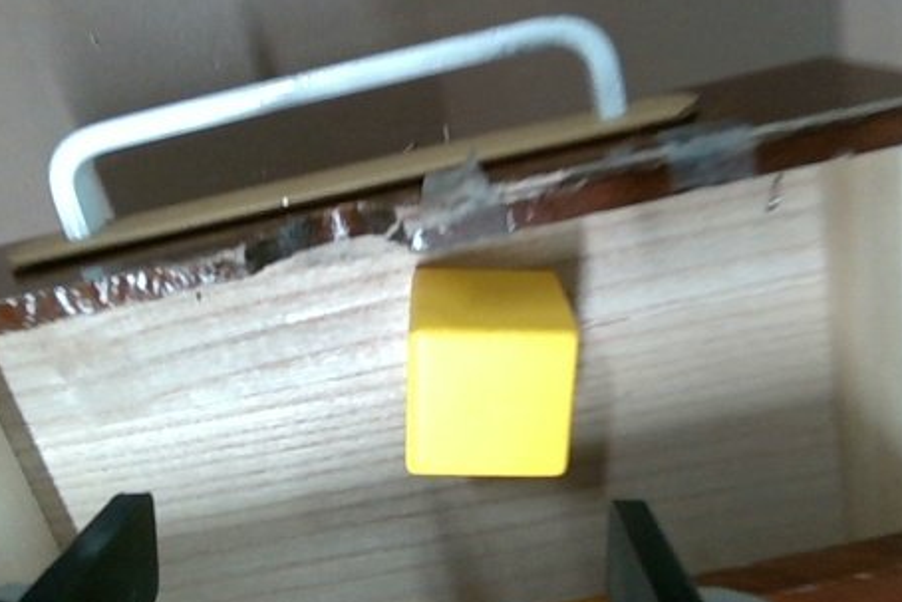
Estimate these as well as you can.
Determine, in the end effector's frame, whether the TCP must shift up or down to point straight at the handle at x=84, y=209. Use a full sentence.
In the tool frame, the vertical direction toward the handle at x=84, y=209 is up.

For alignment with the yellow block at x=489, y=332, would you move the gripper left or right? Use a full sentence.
The lateral correction needed for the yellow block at x=489, y=332 is to the right.

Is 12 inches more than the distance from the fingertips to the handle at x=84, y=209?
Yes.

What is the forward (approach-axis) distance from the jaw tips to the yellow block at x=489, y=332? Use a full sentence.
Measured along the approach axis, the fingertips are short of the yellow block at x=489, y=332 by 2.2 inches.

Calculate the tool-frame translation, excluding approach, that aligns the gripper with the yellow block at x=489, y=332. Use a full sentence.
To line the gripper up with the yellow block at x=489, y=332 in its own frame, it should move 1.0 inches right and 1.1 inches up.

